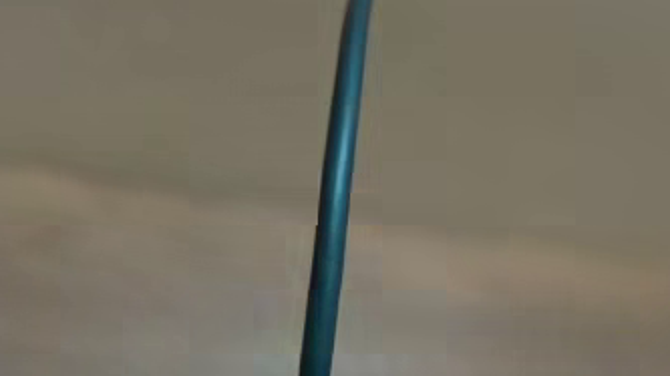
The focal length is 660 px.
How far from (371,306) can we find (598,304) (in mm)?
218

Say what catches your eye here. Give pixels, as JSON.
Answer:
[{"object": "thin black cable", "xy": [328, 222]}]

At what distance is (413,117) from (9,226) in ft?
1.070

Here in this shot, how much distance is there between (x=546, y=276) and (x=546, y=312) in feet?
0.137

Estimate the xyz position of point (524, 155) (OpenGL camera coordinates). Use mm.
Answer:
(166, 28, -580)

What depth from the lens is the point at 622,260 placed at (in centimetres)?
63.8

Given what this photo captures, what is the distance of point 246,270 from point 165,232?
2.83 inches

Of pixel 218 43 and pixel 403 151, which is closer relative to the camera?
pixel 218 43

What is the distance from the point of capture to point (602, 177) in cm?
60.5

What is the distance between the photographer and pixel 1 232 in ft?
1.576

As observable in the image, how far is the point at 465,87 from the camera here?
52.1cm

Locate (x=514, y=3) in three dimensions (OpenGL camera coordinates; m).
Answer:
(0.127, 0.131, -0.469)

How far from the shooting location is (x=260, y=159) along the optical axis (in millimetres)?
564

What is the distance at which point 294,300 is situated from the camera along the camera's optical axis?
1.668 feet

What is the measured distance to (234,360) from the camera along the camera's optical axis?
1.512ft

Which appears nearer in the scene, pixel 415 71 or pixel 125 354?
pixel 125 354

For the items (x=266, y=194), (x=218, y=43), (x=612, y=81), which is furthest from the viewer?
(x=266, y=194)

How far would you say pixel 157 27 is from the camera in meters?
0.464
